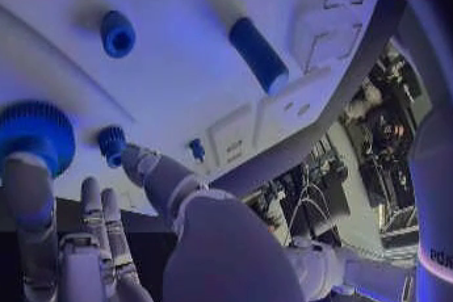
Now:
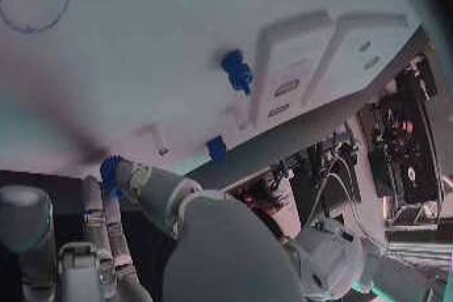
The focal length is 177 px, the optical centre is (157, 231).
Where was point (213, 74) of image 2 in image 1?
[184, 150]
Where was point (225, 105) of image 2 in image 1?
[195, 162]
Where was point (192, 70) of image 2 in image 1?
[172, 151]
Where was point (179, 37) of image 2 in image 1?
[164, 142]
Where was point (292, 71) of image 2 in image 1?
[234, 137]
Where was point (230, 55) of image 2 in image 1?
[192, 141]
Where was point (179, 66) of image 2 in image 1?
[165, 151]
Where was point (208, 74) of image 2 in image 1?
[181, 151]
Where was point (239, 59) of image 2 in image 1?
[197, 143]
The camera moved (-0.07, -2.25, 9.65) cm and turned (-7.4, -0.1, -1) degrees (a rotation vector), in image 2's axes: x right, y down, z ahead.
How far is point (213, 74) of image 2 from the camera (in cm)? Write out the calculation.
Same point in image 1: (184, 150)
Lens distortion: too large to triangulate
Estimated depth: about 9.0 cm
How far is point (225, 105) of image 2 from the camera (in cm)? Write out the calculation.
Same point in image 1: (195, 162)
Lens distortion: too large to triangulate
Estimated depth: about 12.6 cm
